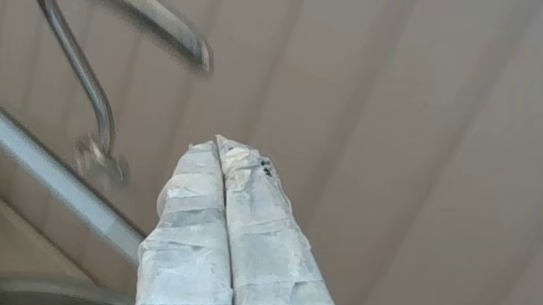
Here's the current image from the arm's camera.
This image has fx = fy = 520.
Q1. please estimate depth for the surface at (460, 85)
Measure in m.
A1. 0.380 meters.

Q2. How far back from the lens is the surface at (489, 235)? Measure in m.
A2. 0.383 meters.

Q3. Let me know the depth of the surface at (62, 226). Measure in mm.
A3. 606 millimeters.

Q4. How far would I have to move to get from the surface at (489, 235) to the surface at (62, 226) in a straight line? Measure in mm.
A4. 461 millimeters.

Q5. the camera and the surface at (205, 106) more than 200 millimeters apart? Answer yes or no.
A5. Yes.

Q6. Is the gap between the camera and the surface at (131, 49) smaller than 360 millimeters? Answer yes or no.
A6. No.

